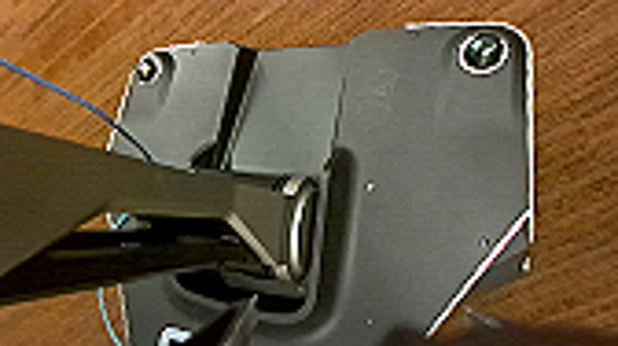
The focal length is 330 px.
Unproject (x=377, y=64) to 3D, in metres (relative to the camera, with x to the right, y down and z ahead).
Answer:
(0.096, -0.151, 0.461)

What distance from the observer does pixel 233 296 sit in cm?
42.3

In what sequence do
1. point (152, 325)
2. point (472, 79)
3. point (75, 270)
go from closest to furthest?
point (75, 270)
point (472, 79)
point (152, 325)

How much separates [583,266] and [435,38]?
18.08 inches

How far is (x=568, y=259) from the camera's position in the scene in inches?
22.19

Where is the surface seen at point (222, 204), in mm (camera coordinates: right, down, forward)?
(-73, 27, 284)

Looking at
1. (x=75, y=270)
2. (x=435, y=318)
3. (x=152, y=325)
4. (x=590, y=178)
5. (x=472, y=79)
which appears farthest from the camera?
(x=590, y=178)

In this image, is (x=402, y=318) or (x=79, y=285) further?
(x=402, y=318)

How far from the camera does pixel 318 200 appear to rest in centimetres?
41.2

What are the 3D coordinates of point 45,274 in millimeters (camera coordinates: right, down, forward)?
(-135, 52, 171)

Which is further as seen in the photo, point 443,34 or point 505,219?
point 443,34

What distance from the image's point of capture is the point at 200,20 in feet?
2.962

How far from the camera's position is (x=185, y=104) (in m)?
0.559

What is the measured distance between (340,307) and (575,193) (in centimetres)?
48.5

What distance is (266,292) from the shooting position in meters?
0.408

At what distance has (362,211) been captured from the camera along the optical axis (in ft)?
1.340

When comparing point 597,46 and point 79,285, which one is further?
point 597,46

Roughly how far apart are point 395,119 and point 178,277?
0.369 meters

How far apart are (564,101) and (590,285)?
31.8cm

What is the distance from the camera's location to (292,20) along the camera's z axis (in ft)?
2.702

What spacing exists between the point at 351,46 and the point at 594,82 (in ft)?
1.450

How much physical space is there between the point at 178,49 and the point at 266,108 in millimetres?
215

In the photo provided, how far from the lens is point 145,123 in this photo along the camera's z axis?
22.71 inches
